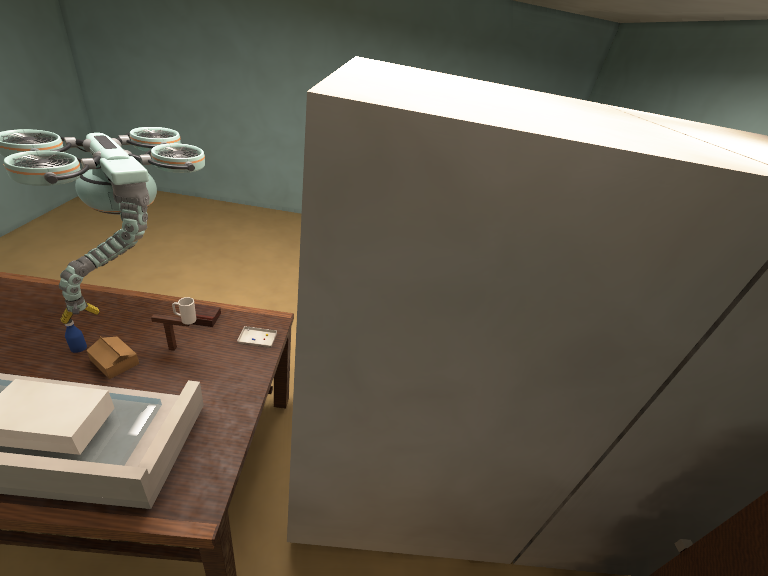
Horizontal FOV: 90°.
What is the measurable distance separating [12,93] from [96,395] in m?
4.12

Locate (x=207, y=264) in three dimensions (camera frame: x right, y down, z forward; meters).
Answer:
(-1.872, -0.249, 4.045)

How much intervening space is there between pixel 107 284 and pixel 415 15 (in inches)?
163.01

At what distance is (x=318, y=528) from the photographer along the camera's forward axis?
1928mm

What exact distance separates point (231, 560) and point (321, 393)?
1021 millimetres

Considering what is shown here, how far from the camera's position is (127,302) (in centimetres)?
226.1

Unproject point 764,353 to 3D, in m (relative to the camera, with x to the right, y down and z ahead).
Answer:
(1.195, 0.206, 1.198)

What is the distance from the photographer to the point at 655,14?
10.295 ft

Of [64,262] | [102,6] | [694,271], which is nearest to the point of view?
[694,271]

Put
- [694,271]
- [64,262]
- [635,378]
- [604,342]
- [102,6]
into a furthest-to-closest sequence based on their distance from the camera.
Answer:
[102,6]
[64,262]
[635,378]
[604,342]
[694,271]

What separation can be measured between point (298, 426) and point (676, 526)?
1.88 meters

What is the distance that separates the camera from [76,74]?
4.49 meters

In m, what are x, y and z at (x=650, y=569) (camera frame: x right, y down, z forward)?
(1.474, 1.557, 2.110)

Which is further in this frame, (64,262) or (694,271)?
(64,262)

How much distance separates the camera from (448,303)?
3.664ft

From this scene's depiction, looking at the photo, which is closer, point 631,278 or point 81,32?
point 631,278

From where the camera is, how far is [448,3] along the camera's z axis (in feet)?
13.26

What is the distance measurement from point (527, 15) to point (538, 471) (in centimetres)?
453.5

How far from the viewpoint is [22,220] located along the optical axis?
4.07m

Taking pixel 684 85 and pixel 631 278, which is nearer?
pixel 631 278

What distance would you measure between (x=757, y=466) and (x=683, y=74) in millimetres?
3077

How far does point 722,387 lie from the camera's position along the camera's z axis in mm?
1288

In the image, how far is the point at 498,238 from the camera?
0.99 metres
